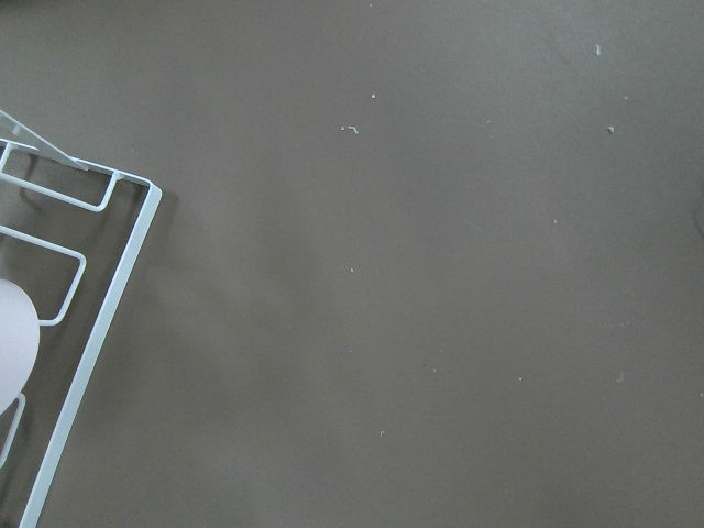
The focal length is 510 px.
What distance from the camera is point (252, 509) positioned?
0.935 feet

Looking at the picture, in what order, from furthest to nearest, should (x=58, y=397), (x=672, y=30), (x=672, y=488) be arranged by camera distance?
(x=672, y=30), (x=58, y=397), (x=672, y=488)

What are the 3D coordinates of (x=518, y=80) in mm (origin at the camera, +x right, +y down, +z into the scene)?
(107, -120, 328)

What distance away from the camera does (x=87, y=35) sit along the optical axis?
0.356 m

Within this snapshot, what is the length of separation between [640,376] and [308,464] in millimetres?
193

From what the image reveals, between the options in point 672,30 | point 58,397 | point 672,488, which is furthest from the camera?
point 672,30

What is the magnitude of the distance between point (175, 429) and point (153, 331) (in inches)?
2.34

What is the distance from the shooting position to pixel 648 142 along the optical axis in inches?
12.38

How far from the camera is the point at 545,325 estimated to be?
0.296 meters

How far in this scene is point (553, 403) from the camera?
287 millimetres

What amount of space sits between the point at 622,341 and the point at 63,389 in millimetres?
328

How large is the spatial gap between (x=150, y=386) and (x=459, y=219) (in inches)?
8.27

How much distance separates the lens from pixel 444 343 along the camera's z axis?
0.975 feet

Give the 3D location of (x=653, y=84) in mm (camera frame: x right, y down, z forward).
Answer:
(191, -116, 322)

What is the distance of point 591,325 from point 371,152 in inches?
6.58

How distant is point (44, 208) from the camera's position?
12.99 inches

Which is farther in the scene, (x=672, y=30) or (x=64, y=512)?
(x=672, y=30)

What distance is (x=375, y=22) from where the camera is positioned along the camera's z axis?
0.344 meters

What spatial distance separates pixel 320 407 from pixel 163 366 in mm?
97

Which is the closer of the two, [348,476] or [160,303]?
[348,476]

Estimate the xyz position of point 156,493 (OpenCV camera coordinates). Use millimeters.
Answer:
(-111, 128, 290)

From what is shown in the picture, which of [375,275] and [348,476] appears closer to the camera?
[348,476]

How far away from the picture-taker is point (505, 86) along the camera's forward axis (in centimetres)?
32.8
